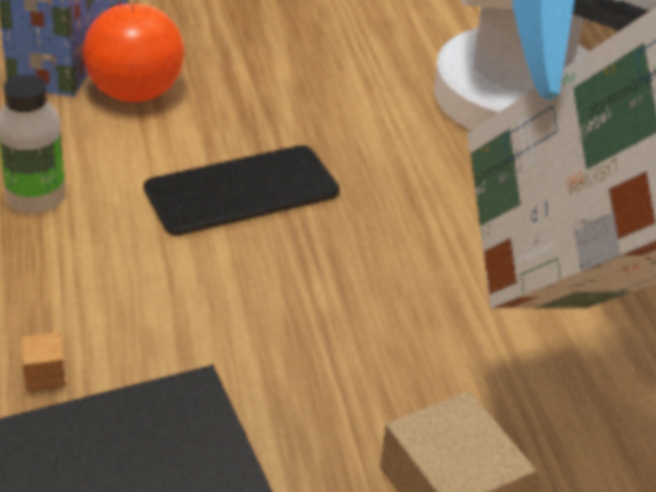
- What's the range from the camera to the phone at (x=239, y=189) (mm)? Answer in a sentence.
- The phone at (x=239, y=189) has a depth from the camera of 941 mm.
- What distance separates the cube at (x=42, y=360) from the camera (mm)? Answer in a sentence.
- Seen from the camera, the cube at (x=42, y=360) lies at a depth of 771 mm.
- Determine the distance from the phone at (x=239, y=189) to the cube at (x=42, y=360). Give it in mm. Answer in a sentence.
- The actual distance between the phone at (x=239, y=189) and the cube at (x=42, y=360) is close to 232 mm.
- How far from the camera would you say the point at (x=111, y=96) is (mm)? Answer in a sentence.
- The z-distance from the camera to the point at (x=111, y=96) is 1024 mm.
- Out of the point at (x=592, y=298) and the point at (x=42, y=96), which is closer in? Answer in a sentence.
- Between the point at (x=592, y=298) and the point at (x=42, y=96), the one more in the foreground is the point at (x=592, y=298).
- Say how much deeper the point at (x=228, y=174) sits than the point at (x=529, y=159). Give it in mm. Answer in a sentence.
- The camera's distance to the point at (x=228, y=174) is greater than its distance to the point at (x=529, y=159) by 283 mm.
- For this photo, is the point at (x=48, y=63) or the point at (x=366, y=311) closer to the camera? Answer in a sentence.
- Depth-wise, of the point at (x=48, y=63) and the point at (x=366, y=311), the nearer is the point at (x=366, y=311).
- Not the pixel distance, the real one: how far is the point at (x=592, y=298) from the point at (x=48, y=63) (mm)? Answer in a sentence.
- The distance of the point at (x=592, y=298) from the point at (x=48, y=63) is about 526 mm.
